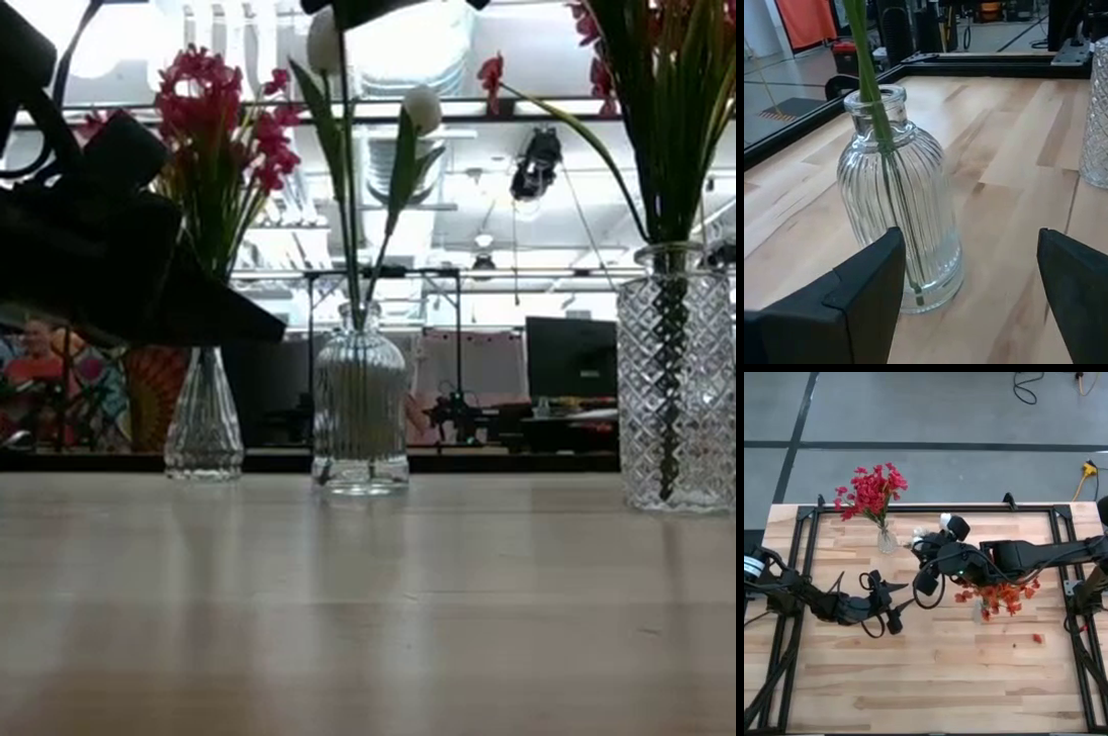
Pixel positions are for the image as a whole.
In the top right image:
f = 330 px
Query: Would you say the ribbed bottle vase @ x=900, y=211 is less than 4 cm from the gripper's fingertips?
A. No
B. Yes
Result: A
